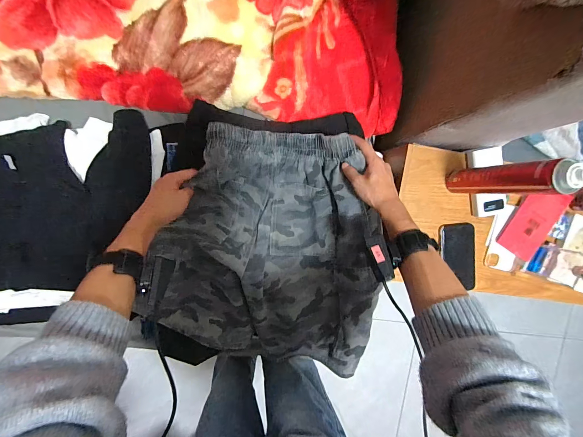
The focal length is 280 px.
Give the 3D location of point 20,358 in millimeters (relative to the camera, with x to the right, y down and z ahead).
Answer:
(-236, 122, 245)

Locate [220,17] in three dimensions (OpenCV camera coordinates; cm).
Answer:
(-15.6, -44.2, 61.8)

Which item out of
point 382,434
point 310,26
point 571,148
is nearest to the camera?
point 310,26

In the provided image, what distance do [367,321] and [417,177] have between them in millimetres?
333

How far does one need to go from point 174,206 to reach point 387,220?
343mm

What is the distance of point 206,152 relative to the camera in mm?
515

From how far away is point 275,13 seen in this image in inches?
25.32

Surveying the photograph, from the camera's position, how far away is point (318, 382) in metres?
0.763

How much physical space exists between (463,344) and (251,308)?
0.427 meters

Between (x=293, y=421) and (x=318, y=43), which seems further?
(x=318, y=43)

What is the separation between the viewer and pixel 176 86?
641 mm

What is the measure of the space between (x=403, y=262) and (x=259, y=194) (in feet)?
1.078

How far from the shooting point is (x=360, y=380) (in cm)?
148.4

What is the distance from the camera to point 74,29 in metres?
0.599

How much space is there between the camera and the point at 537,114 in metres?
0.409

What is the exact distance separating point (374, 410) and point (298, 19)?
5.547 feet

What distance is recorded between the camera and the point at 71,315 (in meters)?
0.288

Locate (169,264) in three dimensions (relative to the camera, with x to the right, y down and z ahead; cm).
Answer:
(-25.8, 9.6, 59.5)

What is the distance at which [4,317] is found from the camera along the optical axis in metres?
0.698

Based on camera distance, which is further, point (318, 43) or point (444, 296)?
point (318, 43)

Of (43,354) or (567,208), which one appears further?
(567,208)

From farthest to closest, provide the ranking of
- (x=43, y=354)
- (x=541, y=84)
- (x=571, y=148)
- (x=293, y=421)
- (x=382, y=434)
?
(x=382, y=434) > (x=571, y=148) > (x=293, y=421) > (x=541, y=84) > (x=43, y=354)

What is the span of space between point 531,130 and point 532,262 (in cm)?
35.5
